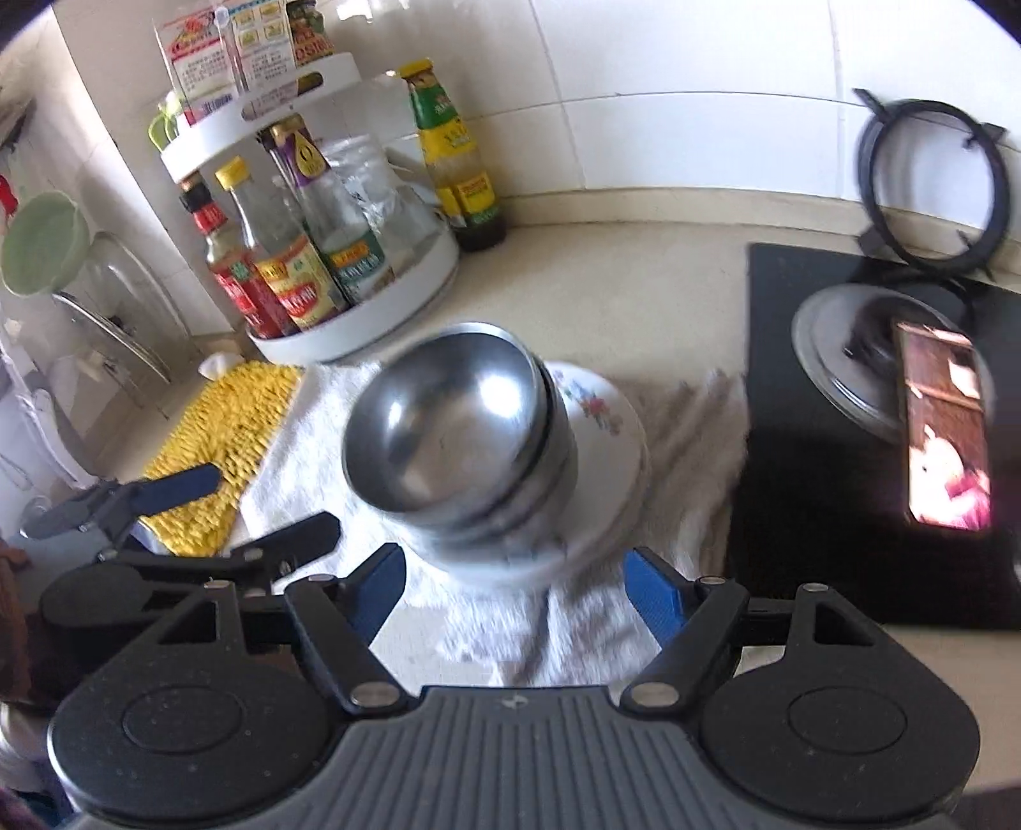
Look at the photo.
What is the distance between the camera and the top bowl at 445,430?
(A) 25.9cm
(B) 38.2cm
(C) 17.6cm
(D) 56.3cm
(A)
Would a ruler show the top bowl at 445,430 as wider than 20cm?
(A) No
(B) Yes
(A)
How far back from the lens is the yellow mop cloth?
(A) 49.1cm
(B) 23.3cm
(A)
